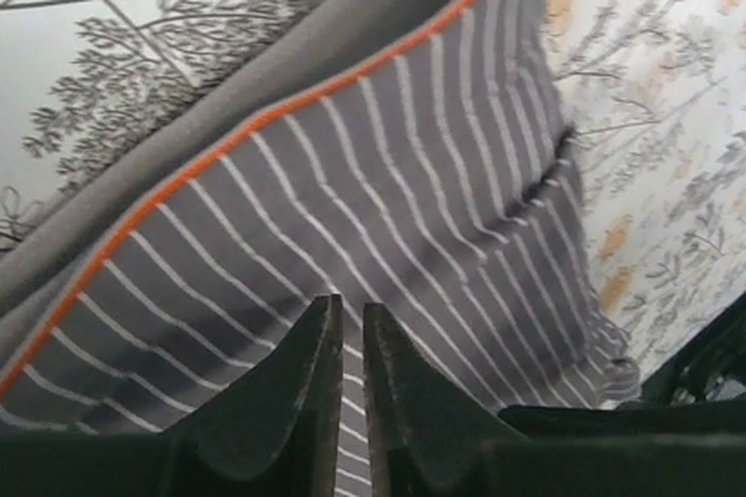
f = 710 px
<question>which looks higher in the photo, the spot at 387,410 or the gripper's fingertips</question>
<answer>The gripper's fingertips.</answer>
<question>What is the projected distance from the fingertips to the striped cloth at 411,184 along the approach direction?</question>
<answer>3.8 cm.</answer>
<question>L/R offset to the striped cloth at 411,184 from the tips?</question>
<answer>Right by 1.4 cm.</answer>
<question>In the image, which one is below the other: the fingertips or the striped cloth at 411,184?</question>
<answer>The fingertips.</answer>
